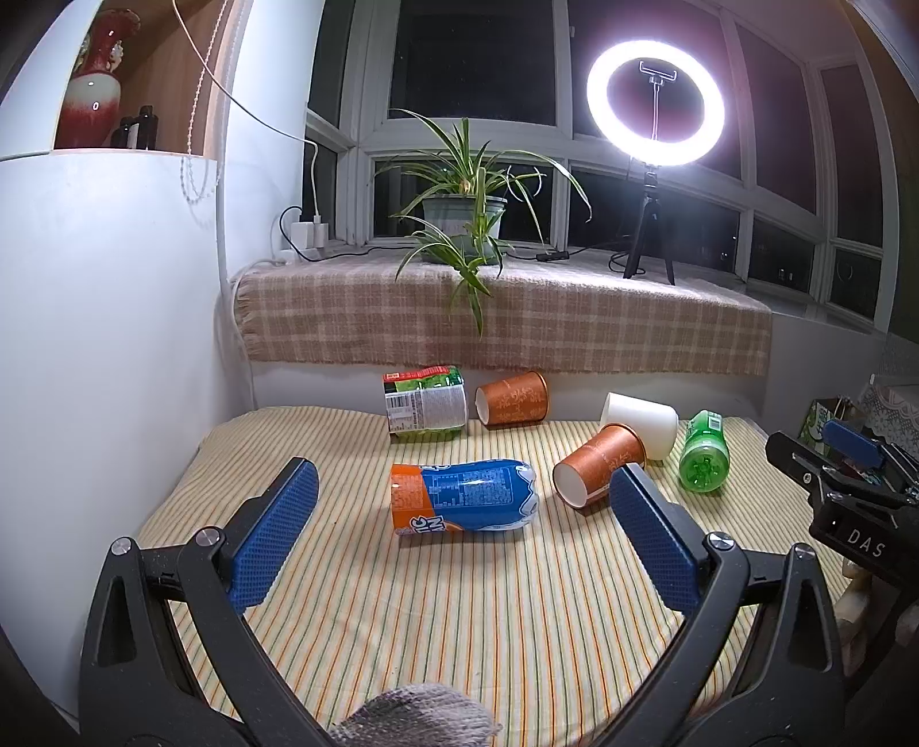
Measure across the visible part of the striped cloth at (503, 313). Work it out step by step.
Actual size ~ 13.9 cm
Edges: (502, 369), (504, 269)
Apparent size = sqrt((504 - 502)**2 + (369 - 269)**2) = 100 px
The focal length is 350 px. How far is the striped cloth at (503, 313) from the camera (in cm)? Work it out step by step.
Depth = focal length * actual size / apparent size = 350 * 13.9 / 100 = 48.6 cm
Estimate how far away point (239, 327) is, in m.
0.470
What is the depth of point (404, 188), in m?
1.123
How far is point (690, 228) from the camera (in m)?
1.125
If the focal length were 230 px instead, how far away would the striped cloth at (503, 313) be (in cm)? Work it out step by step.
Depth = focal length * actual size / apparent size = 230 * 13.9 / 100 = 32.0 cm
